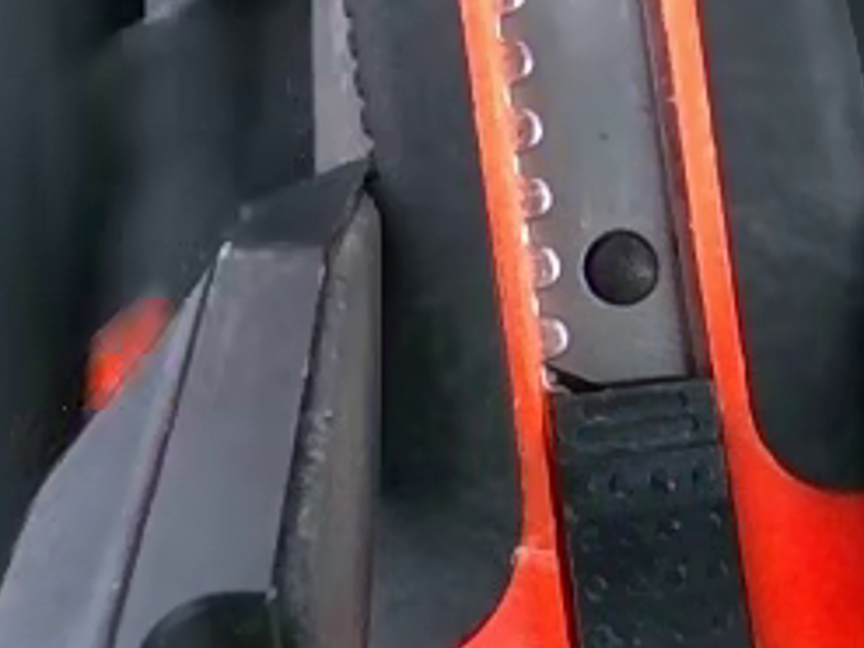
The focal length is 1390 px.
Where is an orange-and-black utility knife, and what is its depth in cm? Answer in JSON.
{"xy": [641, 506], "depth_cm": 9.3}
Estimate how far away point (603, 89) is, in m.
0.100
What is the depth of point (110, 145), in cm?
17.2
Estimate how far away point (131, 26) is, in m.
0.179
